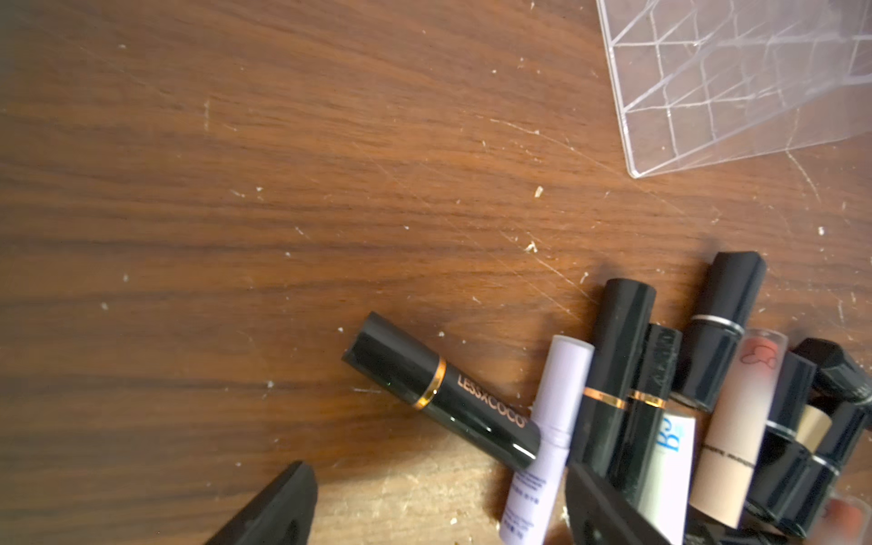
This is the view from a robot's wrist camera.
<question>What's the real length of the gold-banded black tube, longest dimension?</question>
<answer>about 8.1 centimetres</answer>
<question>i need the depth for the lavender lipstick</question>
<answer>about 12.3 centimetres</answer>
